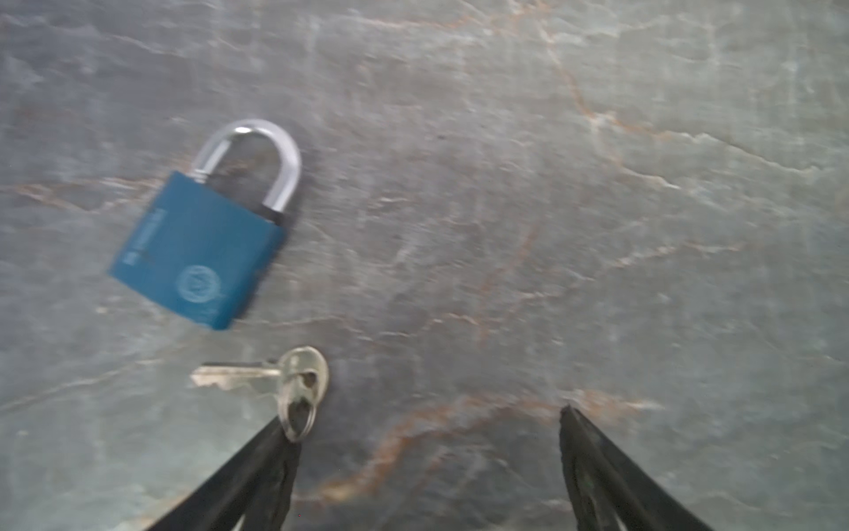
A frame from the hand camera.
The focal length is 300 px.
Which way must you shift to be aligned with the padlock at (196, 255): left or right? left
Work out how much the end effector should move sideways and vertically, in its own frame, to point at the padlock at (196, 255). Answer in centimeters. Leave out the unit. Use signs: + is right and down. [-6.8, -4.8]
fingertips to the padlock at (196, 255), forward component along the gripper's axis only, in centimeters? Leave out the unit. 1.8
